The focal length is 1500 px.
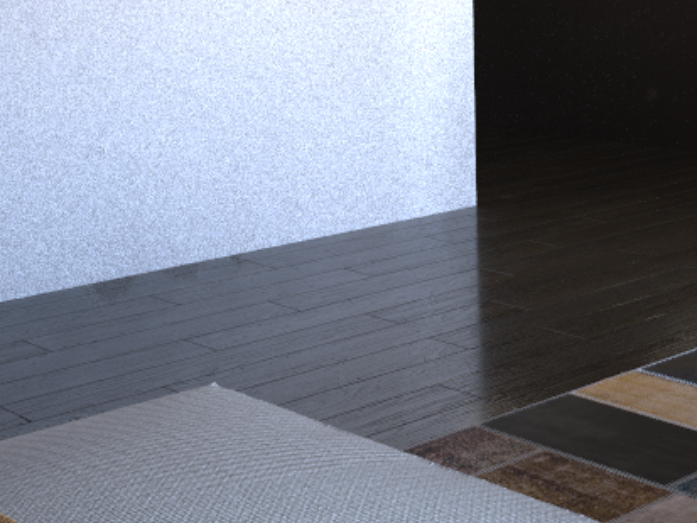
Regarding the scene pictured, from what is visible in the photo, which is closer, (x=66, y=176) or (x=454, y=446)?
(x=454, y=446)

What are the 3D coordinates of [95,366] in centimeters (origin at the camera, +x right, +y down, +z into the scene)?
(-60, 26, 368)

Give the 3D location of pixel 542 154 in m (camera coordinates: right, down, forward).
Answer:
(0.85, -0.47, 6.56)

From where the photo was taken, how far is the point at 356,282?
440 centimetres

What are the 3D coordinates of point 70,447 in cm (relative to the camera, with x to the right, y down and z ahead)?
(-36, 24, 197)

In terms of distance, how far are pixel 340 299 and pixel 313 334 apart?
0.36m

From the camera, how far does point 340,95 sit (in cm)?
499

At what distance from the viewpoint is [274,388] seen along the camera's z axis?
3451mm

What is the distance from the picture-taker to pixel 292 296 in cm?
428

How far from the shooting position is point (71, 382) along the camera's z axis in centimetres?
357

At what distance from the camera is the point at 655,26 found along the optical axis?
6.58 metres

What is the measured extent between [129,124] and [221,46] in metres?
0.40

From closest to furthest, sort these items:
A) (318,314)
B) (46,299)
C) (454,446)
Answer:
(454,446), (318,314), (46,299)

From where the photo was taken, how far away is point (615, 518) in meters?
2.60

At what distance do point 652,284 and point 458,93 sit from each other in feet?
4.45

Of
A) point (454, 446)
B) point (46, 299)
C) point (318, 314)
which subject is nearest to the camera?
point (454, 446)

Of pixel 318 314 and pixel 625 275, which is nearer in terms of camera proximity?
pixel 318 314

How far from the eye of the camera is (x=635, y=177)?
5.92 m

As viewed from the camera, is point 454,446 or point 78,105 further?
point 78,105

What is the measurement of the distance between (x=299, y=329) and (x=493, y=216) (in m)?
1.52

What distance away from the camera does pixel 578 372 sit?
347 centimetres

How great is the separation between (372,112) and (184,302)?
1.18m

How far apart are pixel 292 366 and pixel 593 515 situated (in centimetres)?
116
